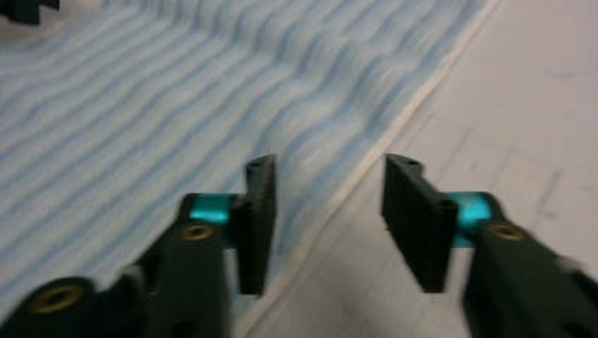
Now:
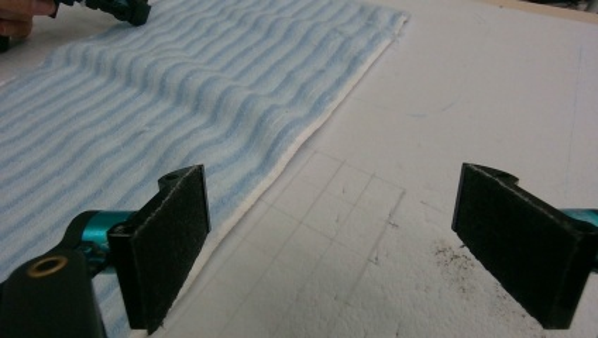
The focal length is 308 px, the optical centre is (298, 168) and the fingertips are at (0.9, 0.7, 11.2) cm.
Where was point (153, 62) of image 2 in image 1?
[225, 1]
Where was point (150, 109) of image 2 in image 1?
[224, 56]
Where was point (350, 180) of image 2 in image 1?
[482, 154]
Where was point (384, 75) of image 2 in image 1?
[509, 24]
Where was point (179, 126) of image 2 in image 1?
[262, 77]
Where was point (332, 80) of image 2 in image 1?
[442, 28]
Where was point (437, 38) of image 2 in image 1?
out of view
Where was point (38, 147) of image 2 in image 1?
[105, 96]
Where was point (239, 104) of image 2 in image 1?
[335, 53]
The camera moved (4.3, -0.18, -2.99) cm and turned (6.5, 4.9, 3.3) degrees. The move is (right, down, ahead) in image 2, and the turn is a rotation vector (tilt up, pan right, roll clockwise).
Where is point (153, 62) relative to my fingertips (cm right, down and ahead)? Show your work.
Match in image 1: (225, 1)
Lens distortion: small
Corrected for the turn = (225, 1) rotated by (-6.5, -4.9, -3.3) degrees = (193, 45)
Shift in x = 193 - 153 = 40 px
Pixels from centre = 193 - 298 = -105 px
Depth = (focal length × move right - pixels from centre × move ahead) / shift = (308 × 4.3 - (-105) × (-2.99)) / 40 = (1324.4 - 313.95) / 40 = 1010.45 / 40 = 25.3 cm
Right of the camera ≈ -12.0 cm
Down from the camera ≈ -8.8 cm
From the fingertips = (right, down, depth) - fingertips = (-12.0, -8.8, 25.3) - (0.9, 0.7, 11.2) = (-12.9, -9.5, 14.1) cm
Would the fingertips close on that exact spot? no
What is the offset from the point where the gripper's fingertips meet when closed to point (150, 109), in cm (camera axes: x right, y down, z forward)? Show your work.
Match in image 1: (224, 56)
Lens distortion: small
Corrected for the turn = (224, 56) rotated by (-6.5, -4.9, -3.3) degrees = (193, 97)
Shift in x = 193 - 150 = 43 px
Pixels from centre = 193 - 298 = -105 px
Depth = (focal length × move right - pixels from centre × move ahead) / shift = (308 × 4.3 - (-105) × (-2.99)) / 43 = (1324.4 - 313.95) / 43 = 1010.45 / 43 = 23.5 cm
Right of the camera = (x - centre x) × depth / focal length = (150 - 298) × 23.5 / 308 = -11.3 cm
Down from the camera = (y - centre y) × depth / focal length = (109 - 168) × 23.5 / 308 = -4.5 cm
From the fingertips = (right, down, depth) - fingertips = (-11.3, -4.5, 23.5) - (0.9, 0.7, 11.2) = (-12.2, -5.2, 12.3) cm
Would the fingertips close on that exact spot? no
